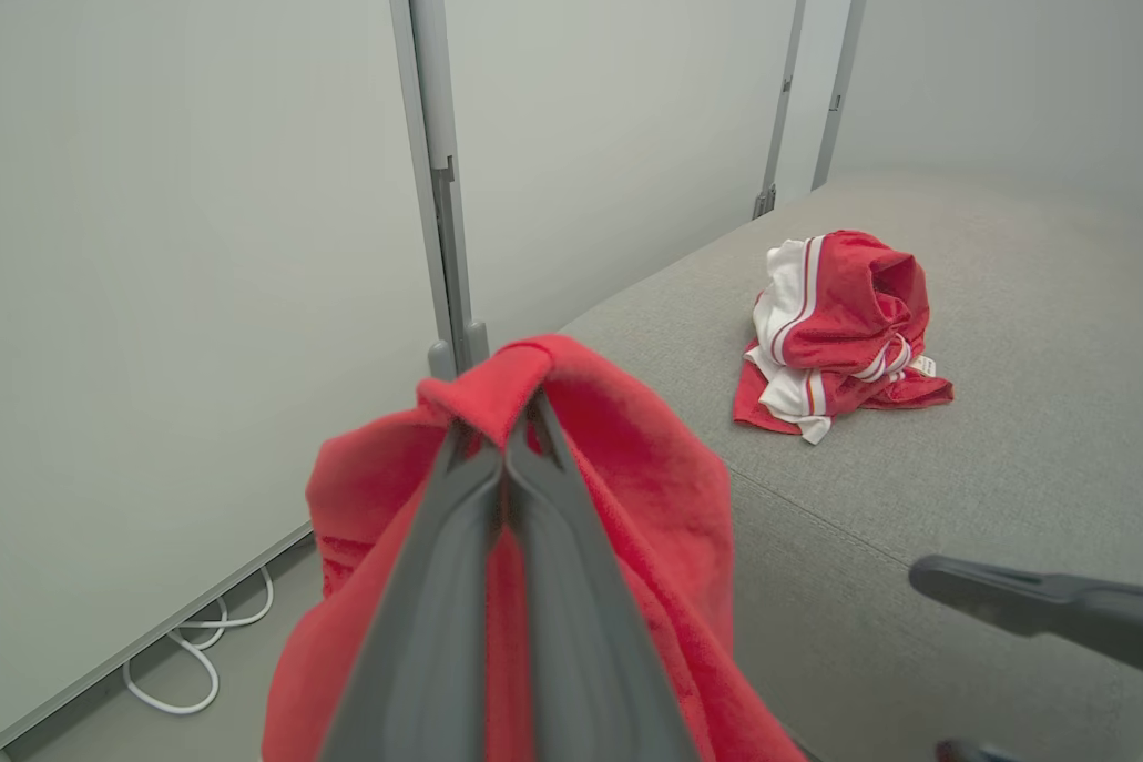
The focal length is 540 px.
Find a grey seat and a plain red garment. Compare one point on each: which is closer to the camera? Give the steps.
Grey seat: pixel (1022, 476), depth: about 38.3 cm
Plain red garment: pixel (840, 307), depth: about 43.4 cm
Comparison: 38.3 < 43.4
Closer to the camera: grey seat
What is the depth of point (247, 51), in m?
0.513
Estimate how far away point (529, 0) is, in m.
0.731
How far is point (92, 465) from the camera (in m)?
0.527
